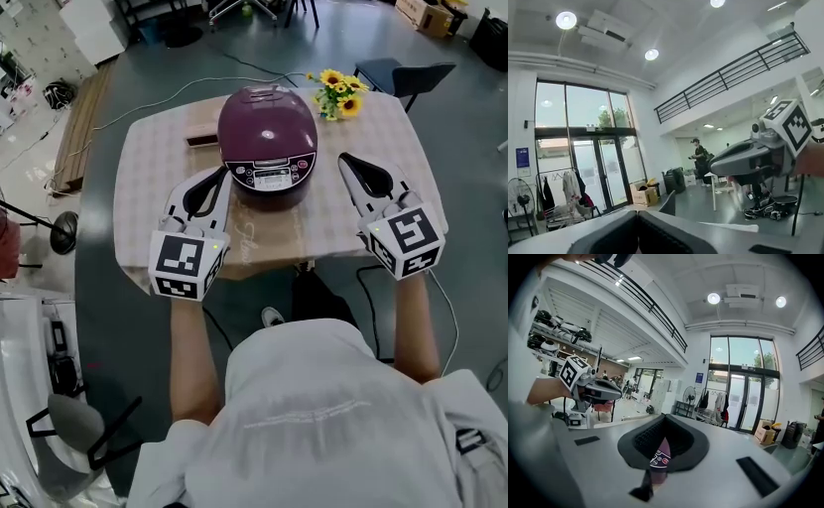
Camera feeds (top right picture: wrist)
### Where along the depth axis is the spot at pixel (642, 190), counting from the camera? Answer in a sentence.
The camera is 3.48 metres from the spot at pixel (642, 190).

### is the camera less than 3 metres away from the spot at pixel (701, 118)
no

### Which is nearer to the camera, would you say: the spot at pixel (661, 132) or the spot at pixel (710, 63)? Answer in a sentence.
The spot at pixel (710, 63) is nearer.

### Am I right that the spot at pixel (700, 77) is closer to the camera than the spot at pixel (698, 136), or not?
yes

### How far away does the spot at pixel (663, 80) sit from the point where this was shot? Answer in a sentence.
That's 6.01 metres.

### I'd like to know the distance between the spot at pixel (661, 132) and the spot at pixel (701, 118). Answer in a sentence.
It's about 1.86 metres.

